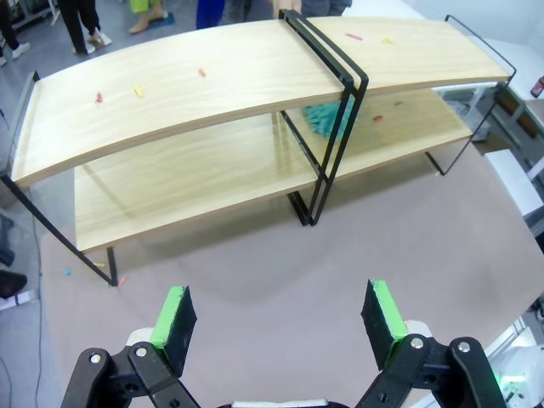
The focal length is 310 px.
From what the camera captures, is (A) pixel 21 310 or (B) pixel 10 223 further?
(B) pixel 10 223

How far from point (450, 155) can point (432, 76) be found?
1.558ft

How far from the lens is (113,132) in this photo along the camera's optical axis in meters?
0.291

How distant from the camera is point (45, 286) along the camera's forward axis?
1.706ft

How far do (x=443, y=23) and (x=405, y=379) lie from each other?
0.708 m

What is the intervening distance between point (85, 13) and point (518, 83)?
9.546 feet

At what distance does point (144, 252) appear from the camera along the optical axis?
580 millimetres

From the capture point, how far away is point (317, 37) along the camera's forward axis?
38.6 cm

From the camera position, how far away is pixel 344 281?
57.6cm

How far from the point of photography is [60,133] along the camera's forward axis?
29.0 cm

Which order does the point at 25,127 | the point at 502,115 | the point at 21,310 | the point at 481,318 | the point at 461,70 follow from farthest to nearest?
the point at 502,115 → the point at 21,310 → the point at 481,318 → the point at 461,70 → the point at 25,127

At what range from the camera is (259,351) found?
503mm

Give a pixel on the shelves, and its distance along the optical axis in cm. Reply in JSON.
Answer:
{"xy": [212, 80], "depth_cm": 33.5}

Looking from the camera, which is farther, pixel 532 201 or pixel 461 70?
pixel 532 201

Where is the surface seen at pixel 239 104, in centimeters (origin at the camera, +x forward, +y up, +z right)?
(31.6, 11.0, -3.5)

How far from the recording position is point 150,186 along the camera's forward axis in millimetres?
473

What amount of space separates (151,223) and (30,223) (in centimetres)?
150.7

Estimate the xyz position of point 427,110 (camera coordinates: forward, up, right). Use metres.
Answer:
(0.609, 0.219, 0.350)
